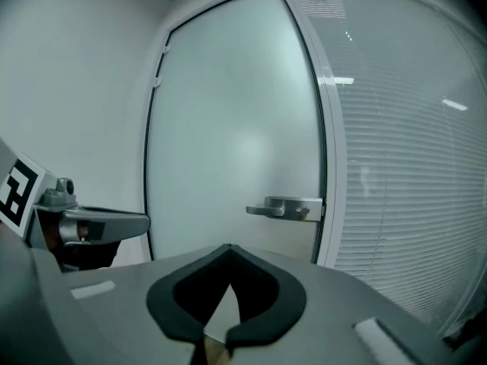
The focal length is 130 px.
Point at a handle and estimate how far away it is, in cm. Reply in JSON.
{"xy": [288, 208], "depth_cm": 34.5}
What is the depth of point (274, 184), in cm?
38.0
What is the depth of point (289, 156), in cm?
35.6
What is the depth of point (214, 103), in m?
0.471
